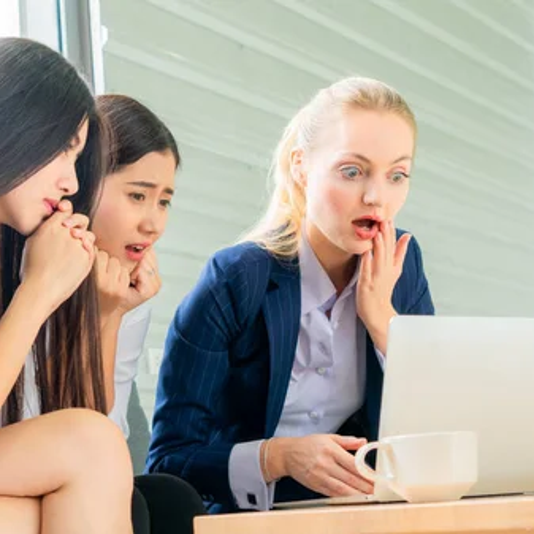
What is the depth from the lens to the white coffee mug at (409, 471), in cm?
91.5
